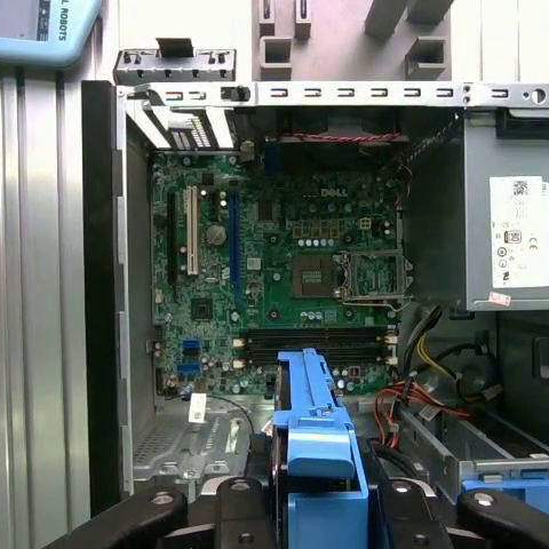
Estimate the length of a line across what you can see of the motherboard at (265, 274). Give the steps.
True size ≈ 24.7 cm
Endpoints: (154, 276), (408, 273)
Size in pixels = √((408 − 154)² + (276 − 273)²) = 254 px
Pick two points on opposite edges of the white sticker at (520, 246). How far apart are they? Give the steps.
True size ≈ 7.8 cm
Endpoints: (519, 176), (521, 287)
Size in pixels = √((521 − 519)² + (287 − 176)²) = 111 px
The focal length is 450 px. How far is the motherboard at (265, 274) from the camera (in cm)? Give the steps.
Depth = focal length × true size / size in pixels = 450 × 24.7 / 254 = 43.8 cm
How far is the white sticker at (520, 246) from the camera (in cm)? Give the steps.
Depth = focal length × true size / size in pixels = 450 × 7.8 / 111 = 31.6 cm
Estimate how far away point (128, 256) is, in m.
0.305
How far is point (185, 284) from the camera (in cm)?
44.8
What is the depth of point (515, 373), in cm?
43.2
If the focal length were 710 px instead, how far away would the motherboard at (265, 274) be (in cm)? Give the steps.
Depth = focal length × true size / size in pixels = 710 × 24.7 / 254 = 69.0 cm
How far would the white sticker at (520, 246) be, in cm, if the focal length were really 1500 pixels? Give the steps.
Depth = focal length × true size / size in pixels = 1500 × 7.8 / 111 = 105.4 cm
